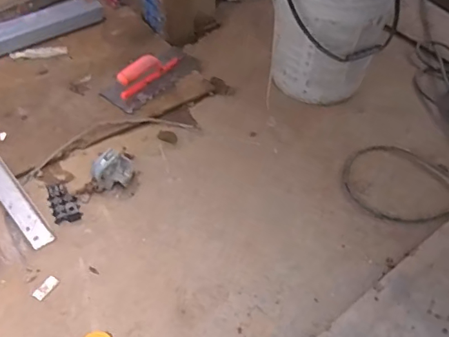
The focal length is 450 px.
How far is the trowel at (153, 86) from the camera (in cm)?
119.8
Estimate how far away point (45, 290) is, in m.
0.867
